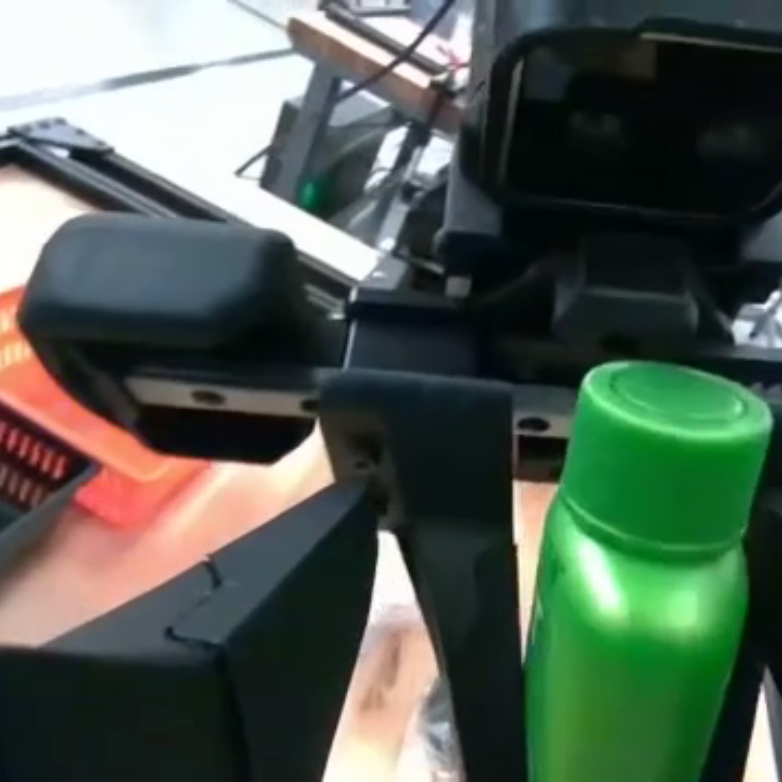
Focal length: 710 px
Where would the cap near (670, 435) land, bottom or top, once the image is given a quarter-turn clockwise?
bottom

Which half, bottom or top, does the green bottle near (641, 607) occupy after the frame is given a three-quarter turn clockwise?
top

